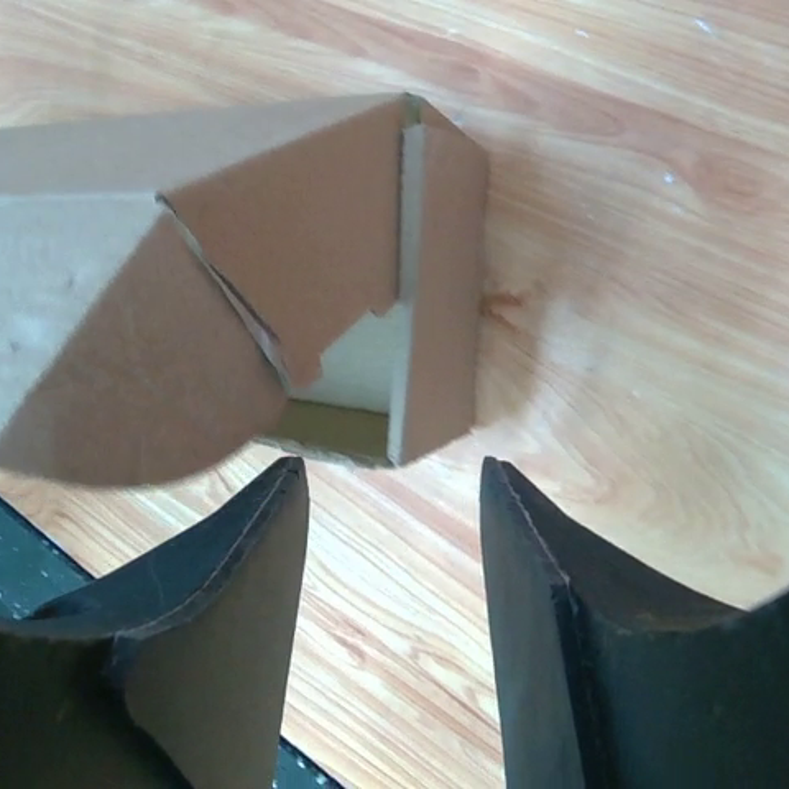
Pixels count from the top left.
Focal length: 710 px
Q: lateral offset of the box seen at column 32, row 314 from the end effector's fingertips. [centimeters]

I'd say 4.6 cm left.

